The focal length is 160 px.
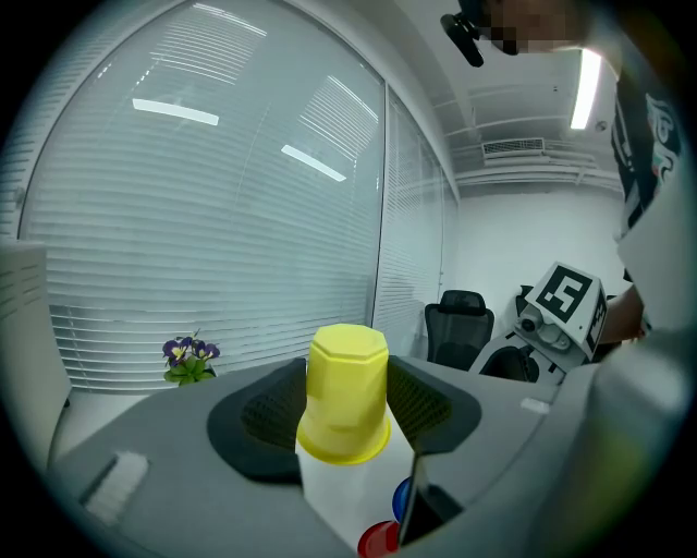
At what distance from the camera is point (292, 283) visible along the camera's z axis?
1.416ft

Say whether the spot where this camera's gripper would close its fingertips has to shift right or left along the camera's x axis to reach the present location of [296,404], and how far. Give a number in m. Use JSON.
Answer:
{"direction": "left", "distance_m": 0.042}

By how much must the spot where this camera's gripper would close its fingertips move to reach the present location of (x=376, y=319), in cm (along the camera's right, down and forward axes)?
(11.1, 13.0, 58.4)

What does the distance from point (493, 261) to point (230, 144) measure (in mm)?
2975

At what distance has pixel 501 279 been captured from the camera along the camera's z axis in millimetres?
1892

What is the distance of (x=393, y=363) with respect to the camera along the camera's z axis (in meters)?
0.097

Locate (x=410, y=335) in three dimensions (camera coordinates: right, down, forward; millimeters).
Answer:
(425, 399, 1067)

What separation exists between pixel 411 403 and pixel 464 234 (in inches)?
115.23

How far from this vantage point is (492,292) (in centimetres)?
195.9

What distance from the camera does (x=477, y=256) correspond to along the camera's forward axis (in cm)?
212.4

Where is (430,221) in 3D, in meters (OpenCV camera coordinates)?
(0.661, -0.453, 1.209)

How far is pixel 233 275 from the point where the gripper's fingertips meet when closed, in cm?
34.5

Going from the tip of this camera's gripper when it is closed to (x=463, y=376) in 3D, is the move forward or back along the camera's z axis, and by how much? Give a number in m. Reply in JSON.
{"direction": "back", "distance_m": 0.045}

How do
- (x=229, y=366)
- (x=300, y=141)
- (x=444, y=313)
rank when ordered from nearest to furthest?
(x=229, y=366) → (x=300, y=141) → (x=444, y=313)

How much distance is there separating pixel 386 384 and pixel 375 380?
1.3 centimetres

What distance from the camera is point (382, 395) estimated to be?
0.101m

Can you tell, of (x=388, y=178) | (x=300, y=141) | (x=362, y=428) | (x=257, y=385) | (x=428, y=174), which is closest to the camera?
(x=257, y=385)

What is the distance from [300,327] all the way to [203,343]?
10.39 inches

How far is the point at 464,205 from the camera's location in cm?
226.0

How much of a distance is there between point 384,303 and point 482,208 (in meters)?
2.666

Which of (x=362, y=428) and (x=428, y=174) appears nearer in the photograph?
(x=362, y=428)

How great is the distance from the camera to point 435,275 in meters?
1.359

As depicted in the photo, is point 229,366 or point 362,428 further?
point 229,366

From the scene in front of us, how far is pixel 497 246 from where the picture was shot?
1.949m

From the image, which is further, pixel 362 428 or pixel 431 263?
pixel 431 263

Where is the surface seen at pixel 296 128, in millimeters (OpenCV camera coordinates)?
(-155, -446, 375)

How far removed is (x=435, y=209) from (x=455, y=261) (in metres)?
1.184
